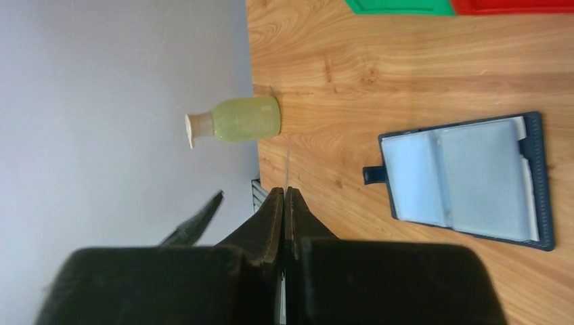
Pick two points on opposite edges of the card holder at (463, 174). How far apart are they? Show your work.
Physical size ≈ 14.7 cm
Edge pixels: (389, 197), (547, 180)
Size in pixels = sqrt((547 - 389)^2 + (197 - 180)^2) = 159 px
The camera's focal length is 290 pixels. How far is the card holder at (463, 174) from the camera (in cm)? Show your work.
Depth = focal length * physical size / size in pixels = 290 * 14.7 / 159 = 26.8 cm
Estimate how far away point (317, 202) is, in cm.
51.9
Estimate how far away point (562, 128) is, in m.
0.197
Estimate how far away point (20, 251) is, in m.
0.625
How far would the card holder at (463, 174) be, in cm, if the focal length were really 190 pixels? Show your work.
Depth = focal length * physical size / size in pixels = 190 * 14.7 / 159 = 17.6 cm
